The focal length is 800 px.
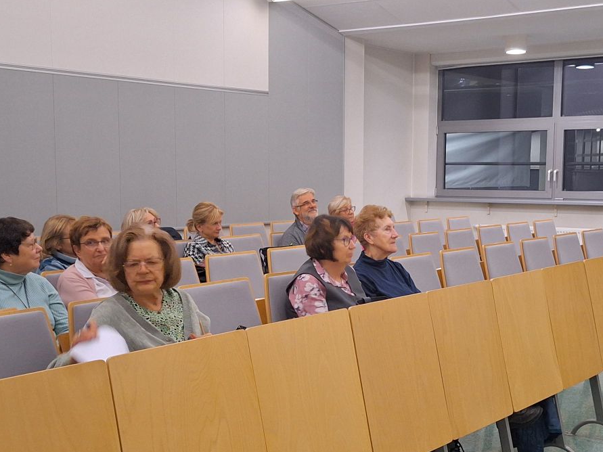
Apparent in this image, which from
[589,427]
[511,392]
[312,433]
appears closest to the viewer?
[312,433]

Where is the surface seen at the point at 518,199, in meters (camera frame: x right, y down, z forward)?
(2.89, -0.35, 10.67)

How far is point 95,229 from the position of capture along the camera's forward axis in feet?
13.4

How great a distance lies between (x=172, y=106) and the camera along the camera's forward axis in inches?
325

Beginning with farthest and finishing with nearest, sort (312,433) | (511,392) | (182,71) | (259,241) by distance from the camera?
1. (182,71)
2. (259,241)
3. (511,392)
4. (312,433)

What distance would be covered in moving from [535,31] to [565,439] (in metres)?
6.58

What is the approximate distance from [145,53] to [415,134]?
15.8ft

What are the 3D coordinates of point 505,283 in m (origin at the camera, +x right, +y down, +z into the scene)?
(0.91, 0.26, 3.55)

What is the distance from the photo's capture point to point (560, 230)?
10187mm

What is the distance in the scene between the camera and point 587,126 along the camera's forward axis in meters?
10.4

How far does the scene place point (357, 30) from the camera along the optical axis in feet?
33.3

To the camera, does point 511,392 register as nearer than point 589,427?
Yes

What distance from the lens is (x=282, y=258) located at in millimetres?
5104

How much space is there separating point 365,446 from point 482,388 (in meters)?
0.78

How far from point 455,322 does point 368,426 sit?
2.23 ft

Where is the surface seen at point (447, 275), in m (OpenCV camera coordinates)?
(0.89, 0.30, 4.87)

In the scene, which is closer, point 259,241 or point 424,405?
point 424,405

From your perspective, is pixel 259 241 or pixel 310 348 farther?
pixel 259 241

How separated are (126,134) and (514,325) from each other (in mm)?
5194

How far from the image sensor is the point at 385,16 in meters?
9.53

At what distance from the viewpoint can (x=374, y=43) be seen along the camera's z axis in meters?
10.8

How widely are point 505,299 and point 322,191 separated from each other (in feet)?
22.0

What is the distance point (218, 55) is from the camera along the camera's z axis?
874cm
